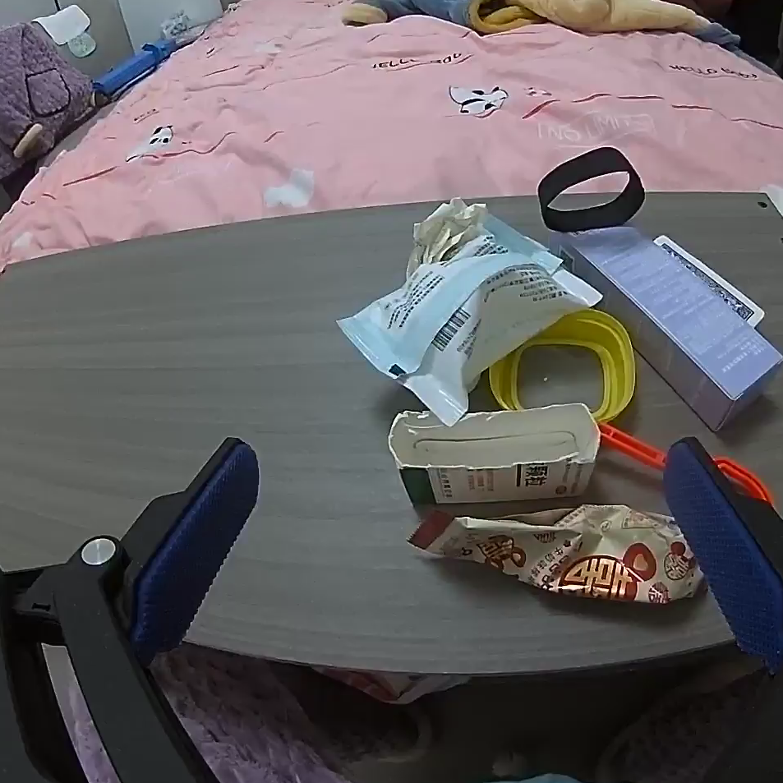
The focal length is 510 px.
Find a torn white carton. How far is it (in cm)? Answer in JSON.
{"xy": [496, 454], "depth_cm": 19.6}
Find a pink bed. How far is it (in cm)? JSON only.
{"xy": [418, 101], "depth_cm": 66.0}
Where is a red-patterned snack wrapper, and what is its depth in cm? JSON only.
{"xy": [574, 557], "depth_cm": 18.1}
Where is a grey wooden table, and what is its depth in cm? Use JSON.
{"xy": [131, 347], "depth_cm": 30.2}
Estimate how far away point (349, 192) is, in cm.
50.4
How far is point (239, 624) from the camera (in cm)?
18.1
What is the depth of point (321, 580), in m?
0.197
